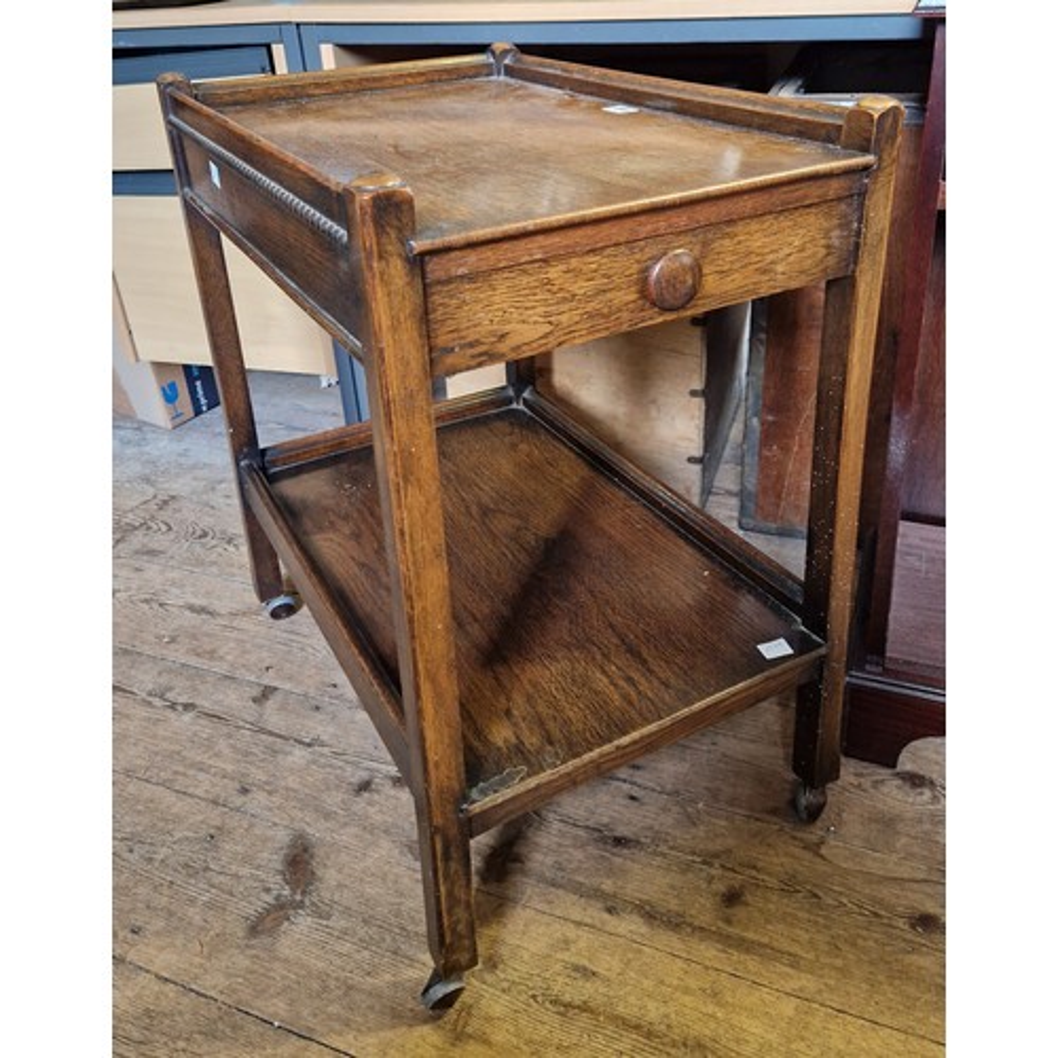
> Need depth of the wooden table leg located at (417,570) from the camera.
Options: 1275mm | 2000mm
1275mm
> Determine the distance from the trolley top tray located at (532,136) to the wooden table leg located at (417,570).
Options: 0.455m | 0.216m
0.455m
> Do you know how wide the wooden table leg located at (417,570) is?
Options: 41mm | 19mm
41mm
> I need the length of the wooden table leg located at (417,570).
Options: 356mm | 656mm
656mm
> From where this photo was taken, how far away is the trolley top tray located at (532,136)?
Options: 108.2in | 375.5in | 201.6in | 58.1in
58.1in
